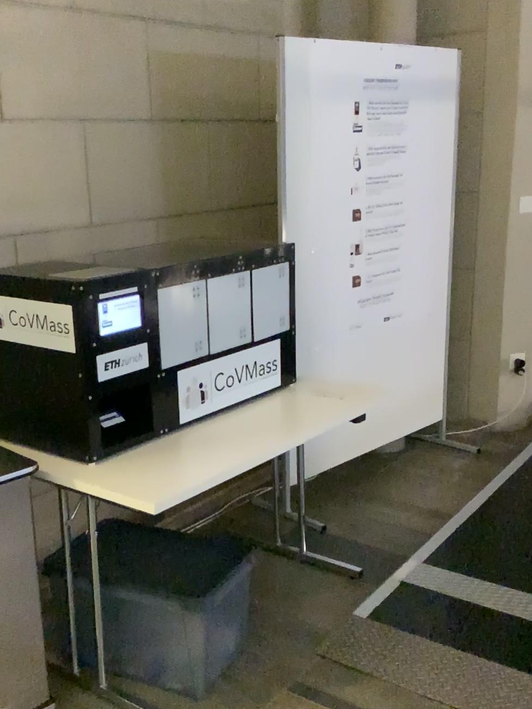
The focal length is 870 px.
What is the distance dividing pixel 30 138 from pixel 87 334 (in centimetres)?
112

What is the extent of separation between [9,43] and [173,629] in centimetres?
204

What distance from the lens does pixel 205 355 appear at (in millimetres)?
2777

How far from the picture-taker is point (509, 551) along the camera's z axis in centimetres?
327

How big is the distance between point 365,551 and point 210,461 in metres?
1.22

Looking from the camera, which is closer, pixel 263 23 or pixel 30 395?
pixel 30 395

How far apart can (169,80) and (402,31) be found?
1.16 meters

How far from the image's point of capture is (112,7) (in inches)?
134

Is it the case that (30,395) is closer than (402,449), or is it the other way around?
(30,395)

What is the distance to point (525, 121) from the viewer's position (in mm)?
4420

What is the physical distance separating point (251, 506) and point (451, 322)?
1.57 metres

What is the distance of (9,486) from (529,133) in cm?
330

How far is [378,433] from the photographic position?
4.29m

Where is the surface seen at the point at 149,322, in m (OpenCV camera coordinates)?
(-0.34, -0.09, 2.54)

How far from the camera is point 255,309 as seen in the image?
9.74 ft

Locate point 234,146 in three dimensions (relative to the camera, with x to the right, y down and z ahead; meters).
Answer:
(-0.15, -0.99, 4.19)

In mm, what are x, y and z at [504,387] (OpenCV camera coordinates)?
(1284, 181, 4750)

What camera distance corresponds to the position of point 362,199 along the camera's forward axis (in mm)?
3791

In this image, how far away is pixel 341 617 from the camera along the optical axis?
9.57 feet

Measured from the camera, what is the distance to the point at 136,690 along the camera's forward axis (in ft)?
8.34
